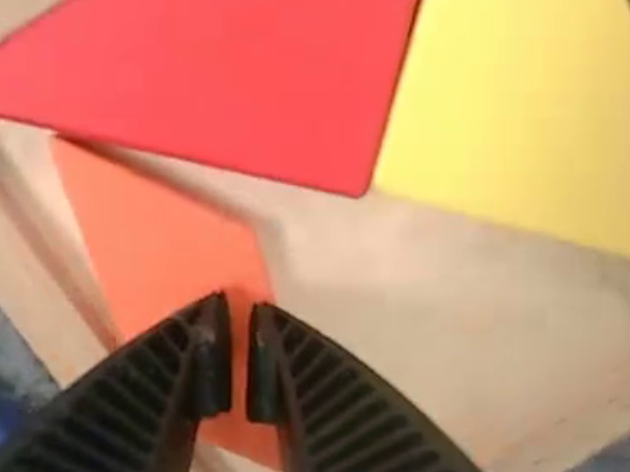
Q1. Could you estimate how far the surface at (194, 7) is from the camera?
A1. 11.9 cm

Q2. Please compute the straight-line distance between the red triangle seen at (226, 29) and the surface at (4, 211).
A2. 4.7 cm

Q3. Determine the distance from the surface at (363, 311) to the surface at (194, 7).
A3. 6.2 cm

